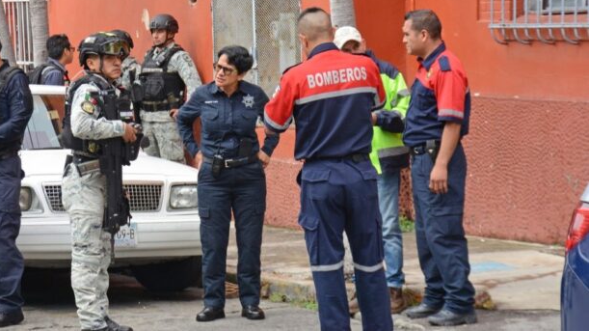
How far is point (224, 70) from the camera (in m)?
14.126
